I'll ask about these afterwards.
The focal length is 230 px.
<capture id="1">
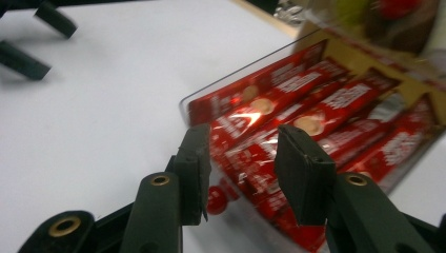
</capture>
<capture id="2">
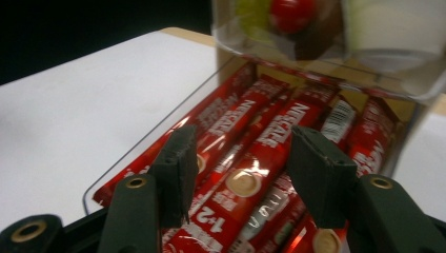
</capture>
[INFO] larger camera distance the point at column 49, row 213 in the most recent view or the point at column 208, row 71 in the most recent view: point at column 208, row 71 in the most recent view
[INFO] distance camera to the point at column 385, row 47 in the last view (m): 0.098
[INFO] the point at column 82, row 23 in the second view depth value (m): 0.518
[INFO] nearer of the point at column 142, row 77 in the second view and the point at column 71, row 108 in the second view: point at column 71, row 108 in the second view
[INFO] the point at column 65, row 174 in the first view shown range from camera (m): 0.171
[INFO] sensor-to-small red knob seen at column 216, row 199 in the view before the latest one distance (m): 0.137
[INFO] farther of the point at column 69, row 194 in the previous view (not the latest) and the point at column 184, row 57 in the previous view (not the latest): point at column 184, row 57 in the previous view (not the latest)
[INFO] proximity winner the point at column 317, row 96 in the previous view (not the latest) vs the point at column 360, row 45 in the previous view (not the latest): point at column 360, row 45 in the previous view (not the latest)
